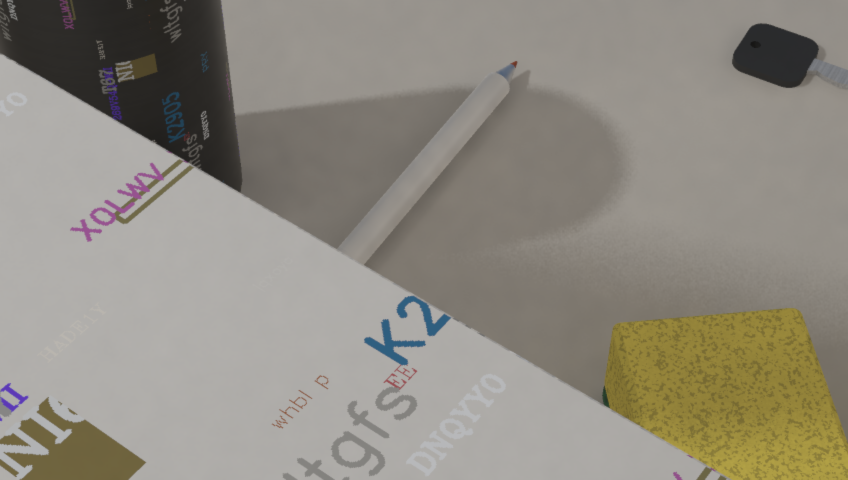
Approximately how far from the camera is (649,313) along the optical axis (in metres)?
0.499

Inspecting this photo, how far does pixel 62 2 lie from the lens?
42.4 centimetres

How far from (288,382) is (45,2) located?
0.781ft

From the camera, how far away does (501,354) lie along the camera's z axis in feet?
0.733

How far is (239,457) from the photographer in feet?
0.694

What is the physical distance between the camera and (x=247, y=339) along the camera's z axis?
0.739 feet

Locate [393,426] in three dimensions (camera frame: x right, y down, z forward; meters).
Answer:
(-0.004, 0.026, 0.215)

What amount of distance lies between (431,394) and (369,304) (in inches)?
0.74

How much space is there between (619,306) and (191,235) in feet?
0.923

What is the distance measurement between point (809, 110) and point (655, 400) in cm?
17.8

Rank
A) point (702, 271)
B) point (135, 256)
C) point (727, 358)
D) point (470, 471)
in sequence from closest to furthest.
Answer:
point (470, 471), point (135, 256), point (727, 358), point (702, 271)

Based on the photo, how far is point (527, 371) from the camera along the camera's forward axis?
22.2 centimetres

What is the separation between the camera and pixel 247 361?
0.730ft

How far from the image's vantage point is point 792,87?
1.872ft

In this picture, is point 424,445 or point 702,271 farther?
point 702,271

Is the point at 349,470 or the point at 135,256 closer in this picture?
the point at 349,470

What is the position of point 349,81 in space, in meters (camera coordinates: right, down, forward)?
(-0.028, -0.059, 0.572)

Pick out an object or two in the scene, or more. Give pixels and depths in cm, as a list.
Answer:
- key (783, 58): 57.7 cm
